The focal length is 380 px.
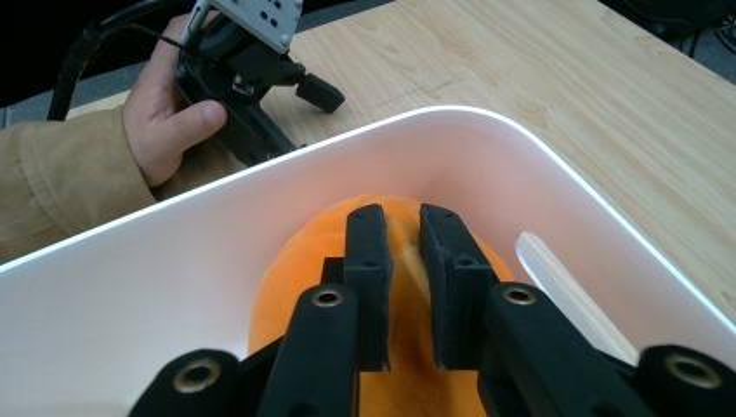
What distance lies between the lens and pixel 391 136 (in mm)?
145

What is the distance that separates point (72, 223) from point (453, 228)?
0.869ft

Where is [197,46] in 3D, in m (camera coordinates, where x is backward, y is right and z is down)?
(-0.231, -0.105, -0.100)

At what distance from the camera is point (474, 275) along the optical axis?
77mm

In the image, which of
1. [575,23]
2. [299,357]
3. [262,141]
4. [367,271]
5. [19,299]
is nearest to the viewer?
[299,357]

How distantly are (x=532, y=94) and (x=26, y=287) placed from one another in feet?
1.25

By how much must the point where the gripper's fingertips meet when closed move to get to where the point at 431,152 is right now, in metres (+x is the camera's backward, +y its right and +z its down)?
(-0.047, 0.018, -0.030)

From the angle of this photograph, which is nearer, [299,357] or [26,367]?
[299,357]

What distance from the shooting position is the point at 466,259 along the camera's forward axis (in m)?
0.08

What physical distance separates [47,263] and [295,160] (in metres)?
0.09

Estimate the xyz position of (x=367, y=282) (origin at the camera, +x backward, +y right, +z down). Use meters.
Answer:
(-0.076, 0.000, 0.015)

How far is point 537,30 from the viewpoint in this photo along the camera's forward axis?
412mm

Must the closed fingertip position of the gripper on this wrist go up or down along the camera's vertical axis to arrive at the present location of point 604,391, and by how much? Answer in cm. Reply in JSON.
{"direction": "down", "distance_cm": 1.8}

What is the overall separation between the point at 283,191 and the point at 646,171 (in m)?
0.30

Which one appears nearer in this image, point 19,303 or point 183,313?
point 19,303

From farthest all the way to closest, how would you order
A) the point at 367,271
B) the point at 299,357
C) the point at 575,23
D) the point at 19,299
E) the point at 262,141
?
the point at 575,23
the point at 262,141
the point at 19,299
the point at 367,271
the point at 299,357

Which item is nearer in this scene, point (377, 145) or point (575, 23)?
point (377, 145)

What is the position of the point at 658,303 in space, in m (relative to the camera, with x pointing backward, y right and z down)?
(-0.112, 0.088, 0.029)

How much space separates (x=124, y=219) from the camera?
0.400 ft

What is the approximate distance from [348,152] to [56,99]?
0.846 ft

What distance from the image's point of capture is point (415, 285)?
92 millimetres

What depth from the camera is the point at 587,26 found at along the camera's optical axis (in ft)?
1.35

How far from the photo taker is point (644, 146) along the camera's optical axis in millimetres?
317

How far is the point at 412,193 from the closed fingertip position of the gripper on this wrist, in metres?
0.07

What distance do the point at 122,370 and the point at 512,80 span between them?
1.251 feet

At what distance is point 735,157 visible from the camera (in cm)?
30.7

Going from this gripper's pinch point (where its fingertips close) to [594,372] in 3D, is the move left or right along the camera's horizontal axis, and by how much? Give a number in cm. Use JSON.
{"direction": "right", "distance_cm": 2.3}
